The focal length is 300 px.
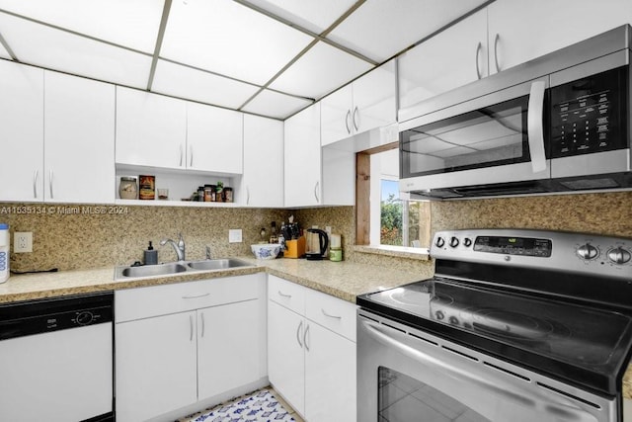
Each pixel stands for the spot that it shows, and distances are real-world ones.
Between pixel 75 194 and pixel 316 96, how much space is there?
1.67 m

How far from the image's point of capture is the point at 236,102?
2.23 m

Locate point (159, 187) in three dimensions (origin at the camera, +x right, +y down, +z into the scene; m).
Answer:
(-1.24, -0.19, 2.34)

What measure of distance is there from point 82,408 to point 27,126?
1.56m

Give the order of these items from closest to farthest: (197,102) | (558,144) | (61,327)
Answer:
1. (558,144)
2. (61,327)
3. (197,102)

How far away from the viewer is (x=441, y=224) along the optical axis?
166 cm

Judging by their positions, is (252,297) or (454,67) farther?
(252,297)

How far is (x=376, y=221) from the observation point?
8.13 ft

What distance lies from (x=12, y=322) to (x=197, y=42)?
1.60 metres

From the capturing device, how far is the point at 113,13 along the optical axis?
1.27 metres

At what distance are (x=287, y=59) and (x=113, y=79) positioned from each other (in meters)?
1.14

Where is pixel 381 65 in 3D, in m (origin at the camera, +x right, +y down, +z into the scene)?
(0.37, -0.82, 1.67)

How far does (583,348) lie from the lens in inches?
29.4

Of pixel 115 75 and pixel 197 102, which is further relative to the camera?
pixel 197 102

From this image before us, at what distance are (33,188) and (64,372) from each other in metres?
1.02

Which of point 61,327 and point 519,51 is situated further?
point 61,327

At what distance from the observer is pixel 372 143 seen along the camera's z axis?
6.64ft

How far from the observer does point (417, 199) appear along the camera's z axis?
1.60 meters

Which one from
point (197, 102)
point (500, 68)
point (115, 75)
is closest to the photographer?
point (500, 68)

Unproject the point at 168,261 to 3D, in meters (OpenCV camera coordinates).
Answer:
(-1.17, 0.40, 2.34)

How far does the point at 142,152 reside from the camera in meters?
2.01

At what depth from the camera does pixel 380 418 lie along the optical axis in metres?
1.16

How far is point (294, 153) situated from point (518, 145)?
1.69 meters
